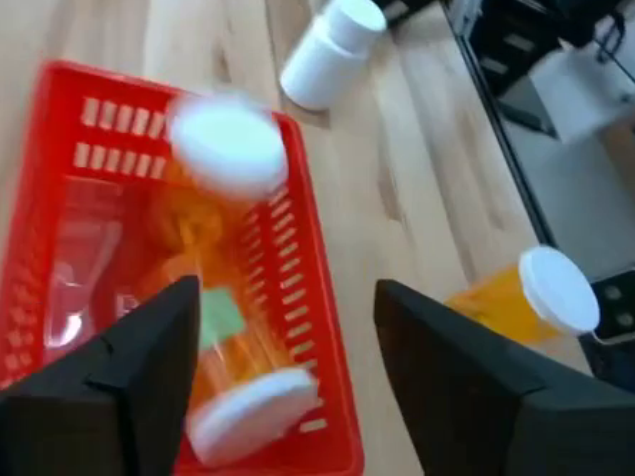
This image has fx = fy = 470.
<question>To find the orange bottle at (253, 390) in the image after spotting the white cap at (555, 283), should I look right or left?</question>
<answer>Left</answer>
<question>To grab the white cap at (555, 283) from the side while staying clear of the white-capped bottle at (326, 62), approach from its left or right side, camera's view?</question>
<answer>Right</answer>
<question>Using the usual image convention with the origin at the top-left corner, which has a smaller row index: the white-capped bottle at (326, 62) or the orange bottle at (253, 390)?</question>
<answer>The white-capped bottle</answer>
